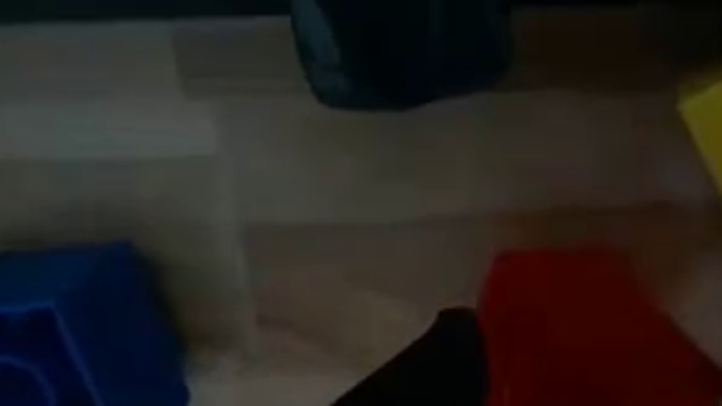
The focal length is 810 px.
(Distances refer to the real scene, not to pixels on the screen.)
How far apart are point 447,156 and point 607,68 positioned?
0.027 m

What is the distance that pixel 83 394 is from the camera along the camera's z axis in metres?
0.137

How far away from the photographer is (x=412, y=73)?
90 mm

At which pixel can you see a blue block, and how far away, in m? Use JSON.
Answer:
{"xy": [21, 369], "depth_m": 0.135}

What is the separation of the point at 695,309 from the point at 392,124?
0.181 feet

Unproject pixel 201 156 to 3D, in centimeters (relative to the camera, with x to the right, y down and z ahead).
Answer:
(-2.4, -0.7, 13.4)

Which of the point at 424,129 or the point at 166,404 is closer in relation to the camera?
the point at 424,129

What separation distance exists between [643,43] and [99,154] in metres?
0.086

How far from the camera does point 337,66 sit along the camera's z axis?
92 millimetres

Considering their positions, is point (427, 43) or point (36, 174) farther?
point (36, 174)

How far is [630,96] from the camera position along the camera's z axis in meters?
0.110

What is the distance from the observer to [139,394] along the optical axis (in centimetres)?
13.7

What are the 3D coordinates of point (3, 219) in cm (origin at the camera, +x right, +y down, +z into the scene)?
(-5.8, 0.3, 15.0)

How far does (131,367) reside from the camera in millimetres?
137

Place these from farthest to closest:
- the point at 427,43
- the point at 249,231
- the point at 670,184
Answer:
the point at 249,231 > the point at 670,184 > the point at 427,43

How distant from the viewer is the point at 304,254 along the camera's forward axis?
136 mm

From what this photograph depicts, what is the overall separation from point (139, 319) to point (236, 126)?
0.035 meters

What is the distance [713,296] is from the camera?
118 millimetres
